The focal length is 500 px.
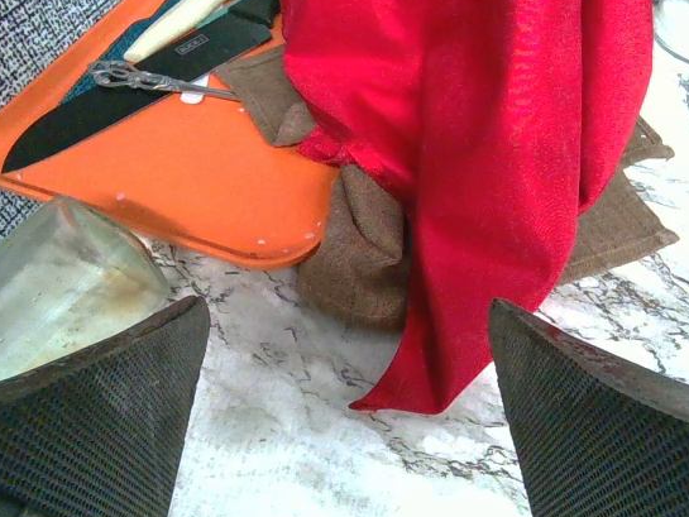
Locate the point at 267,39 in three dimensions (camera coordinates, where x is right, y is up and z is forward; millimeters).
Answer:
(-54, 155, 346)

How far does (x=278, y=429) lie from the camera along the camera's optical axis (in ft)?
0.690

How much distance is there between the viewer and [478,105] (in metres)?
0.184

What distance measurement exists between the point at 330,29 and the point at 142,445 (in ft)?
0.747

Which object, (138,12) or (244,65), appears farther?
(138,12)

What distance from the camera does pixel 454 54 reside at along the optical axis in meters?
0.203

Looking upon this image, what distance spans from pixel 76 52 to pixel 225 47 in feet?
0.324

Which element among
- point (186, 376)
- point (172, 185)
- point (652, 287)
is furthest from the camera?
point (172, 185)

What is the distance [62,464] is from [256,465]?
0.451 ft

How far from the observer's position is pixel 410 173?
0.233 metres

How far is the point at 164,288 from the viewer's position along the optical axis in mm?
234

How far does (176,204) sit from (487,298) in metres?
0.172

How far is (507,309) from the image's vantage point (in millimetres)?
134

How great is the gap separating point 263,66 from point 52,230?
17.2cm

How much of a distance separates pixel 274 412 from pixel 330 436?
2.6cm

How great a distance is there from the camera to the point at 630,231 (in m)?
0.264

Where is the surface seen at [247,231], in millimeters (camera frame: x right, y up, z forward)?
(-51, 14, 260)

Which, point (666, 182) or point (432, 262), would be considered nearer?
point (432, 262)

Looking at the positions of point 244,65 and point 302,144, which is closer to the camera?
point 302,144

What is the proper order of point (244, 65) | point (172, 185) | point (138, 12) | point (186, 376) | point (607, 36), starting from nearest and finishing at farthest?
1. point (186, 376)
2. point (607, 36)
3. point (172, 185)
4. point (244, 65)
5. point (138, 12)

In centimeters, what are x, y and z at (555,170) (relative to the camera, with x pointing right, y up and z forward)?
(8.3, 3.5, 19.2)

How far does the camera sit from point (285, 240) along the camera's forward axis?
0.845 ft

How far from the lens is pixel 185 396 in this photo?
5.17 inches
